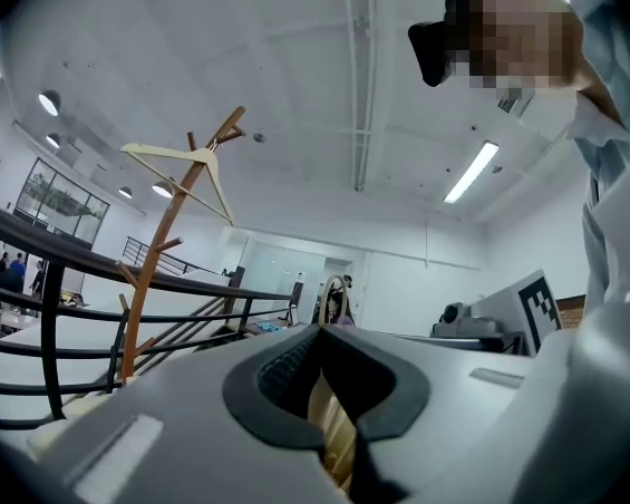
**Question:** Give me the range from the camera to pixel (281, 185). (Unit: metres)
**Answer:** Around 3.419 metres.

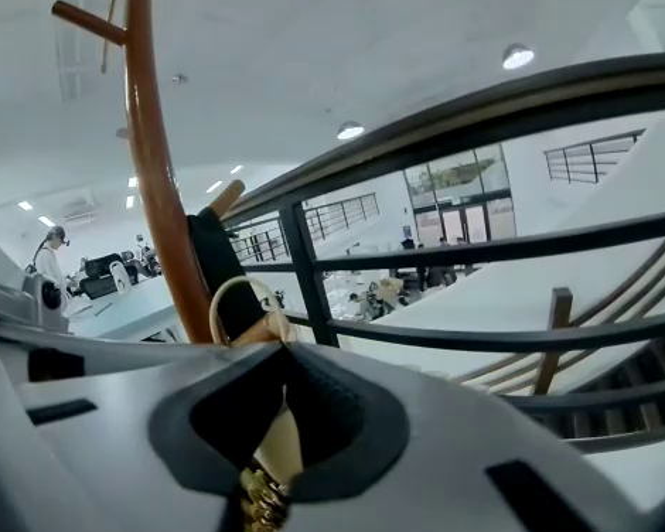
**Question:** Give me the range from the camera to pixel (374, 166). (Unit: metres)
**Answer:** Around 0.356 metres.

